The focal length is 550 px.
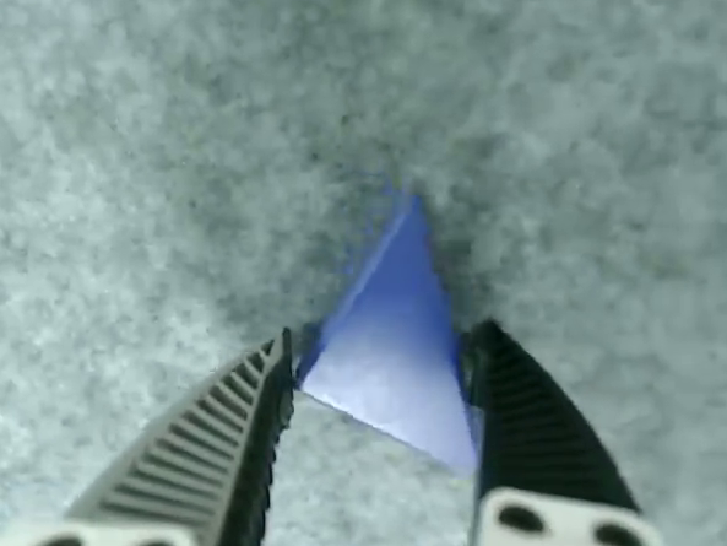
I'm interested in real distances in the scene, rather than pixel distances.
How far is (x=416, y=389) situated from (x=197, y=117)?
0.07m

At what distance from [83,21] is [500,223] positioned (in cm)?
8.6

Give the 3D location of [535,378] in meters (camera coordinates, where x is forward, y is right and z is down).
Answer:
(0.105, 0.032, 0.020)

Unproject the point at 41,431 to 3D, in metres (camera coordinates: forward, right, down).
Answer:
(0.130, -0.076, 0.037)

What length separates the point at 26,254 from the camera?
0.11 metres

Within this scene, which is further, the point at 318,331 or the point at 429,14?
the point at 318,331

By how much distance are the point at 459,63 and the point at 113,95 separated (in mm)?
64

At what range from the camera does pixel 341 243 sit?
0.11m

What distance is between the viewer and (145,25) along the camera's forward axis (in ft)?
0.32

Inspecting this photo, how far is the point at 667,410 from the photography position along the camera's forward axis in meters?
0.13

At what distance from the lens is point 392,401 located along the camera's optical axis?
11.8 cm

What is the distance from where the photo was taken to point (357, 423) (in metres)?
0.13

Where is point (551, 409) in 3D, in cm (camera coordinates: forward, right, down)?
(9.8, 3.3, 2.4)

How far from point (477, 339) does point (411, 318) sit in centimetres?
1.5

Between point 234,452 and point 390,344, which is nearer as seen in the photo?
point 234,452

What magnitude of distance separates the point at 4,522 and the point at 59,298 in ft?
0.23

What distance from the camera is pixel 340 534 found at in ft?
0.46

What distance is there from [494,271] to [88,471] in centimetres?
10.8

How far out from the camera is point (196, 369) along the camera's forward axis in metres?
0.12

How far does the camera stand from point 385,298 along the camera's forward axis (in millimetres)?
112
